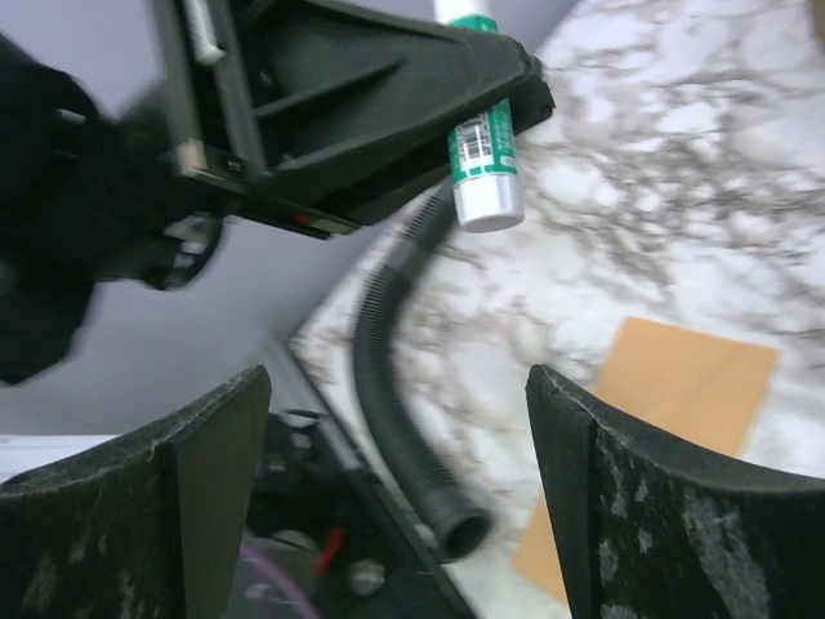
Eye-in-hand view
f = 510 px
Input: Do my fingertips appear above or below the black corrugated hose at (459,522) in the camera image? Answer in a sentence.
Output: The fingertips appear above the black corrugated hose at (459,522) in the camera image.
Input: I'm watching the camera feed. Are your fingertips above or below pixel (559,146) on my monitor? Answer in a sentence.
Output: The fingertips appear below pixel (559,146) in the camera image.
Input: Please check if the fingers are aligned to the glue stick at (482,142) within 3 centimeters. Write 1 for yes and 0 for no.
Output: 0
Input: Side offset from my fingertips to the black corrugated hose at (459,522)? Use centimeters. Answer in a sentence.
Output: The lateral offset of the black corrugated hose at (459,522) from the gripper fingertips is 3.8 centimeters right.
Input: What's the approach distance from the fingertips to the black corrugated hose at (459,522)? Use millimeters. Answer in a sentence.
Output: Along the tool axis, the black corrugated hose at (459,522) sits beyond the tool tip by 41 millimeters.
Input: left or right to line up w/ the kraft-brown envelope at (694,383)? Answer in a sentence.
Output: The kraft-brown envelope at (694,383) is positioned to the gripper's right.
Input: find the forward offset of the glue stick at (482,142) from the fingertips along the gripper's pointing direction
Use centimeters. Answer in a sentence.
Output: Depth-wise, along the approach, the glue stick at (482,142) lies in front of the fingers by 4.6 centimeters.
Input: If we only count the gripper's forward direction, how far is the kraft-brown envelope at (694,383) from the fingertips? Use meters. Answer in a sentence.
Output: Depth-wise, along the approach, the kraft-brown envelope at (694,383) lies in front of the fingers by 0.114 meters.
